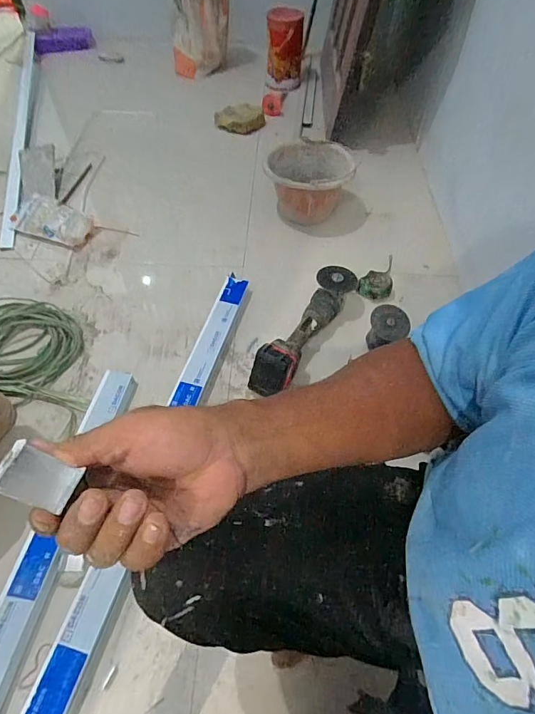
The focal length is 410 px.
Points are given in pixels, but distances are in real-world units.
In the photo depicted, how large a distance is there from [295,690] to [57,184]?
4.701ft

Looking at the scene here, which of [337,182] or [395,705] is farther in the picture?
[337,182]

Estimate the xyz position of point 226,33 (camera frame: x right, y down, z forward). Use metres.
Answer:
(-0.173, -1.376, 1.724)

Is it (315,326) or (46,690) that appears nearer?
(46,690)

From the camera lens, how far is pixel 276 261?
1206mm

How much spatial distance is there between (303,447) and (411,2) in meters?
1.248

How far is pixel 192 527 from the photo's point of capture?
0.279 metres

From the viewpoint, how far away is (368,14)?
3.447ft

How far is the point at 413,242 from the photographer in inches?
47.37

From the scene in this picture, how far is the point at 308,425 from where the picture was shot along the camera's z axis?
0.324m

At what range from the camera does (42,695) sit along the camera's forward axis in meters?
0.615

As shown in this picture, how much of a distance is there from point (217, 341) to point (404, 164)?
93.2 centimetres

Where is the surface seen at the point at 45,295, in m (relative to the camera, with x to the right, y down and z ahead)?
(-0.576, -0.161, 1.073)

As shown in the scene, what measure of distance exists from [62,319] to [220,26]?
1464 mm

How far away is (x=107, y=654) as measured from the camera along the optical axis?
26.22 inches

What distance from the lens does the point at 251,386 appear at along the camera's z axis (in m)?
0.902

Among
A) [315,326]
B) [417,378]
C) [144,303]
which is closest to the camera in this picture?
[417,378]

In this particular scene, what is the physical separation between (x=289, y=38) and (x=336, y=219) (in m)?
0.881

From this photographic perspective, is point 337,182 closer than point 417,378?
No

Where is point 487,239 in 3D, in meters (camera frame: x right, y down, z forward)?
(0.548, -0.293, 1.015)

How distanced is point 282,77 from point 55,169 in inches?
39.57

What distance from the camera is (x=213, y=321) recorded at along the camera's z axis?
0.994m

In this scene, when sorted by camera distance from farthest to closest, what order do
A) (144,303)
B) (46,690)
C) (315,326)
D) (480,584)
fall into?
(144,303) > (315,326) > (46,690) > (480,584)
